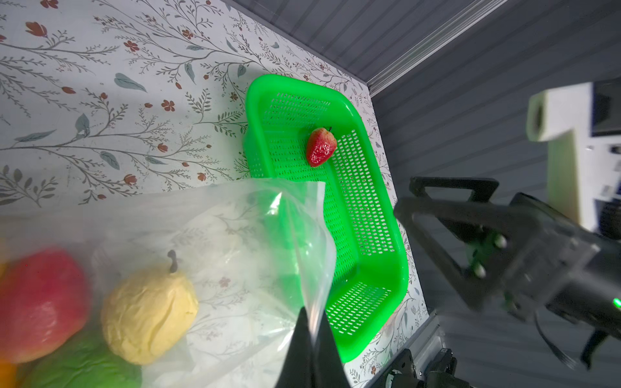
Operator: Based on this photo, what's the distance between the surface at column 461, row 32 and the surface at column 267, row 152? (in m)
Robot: 0.697
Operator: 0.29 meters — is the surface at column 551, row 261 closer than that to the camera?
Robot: yep
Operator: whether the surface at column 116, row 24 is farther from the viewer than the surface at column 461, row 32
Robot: nope
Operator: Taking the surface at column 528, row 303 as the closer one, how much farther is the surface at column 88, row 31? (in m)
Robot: 0.122
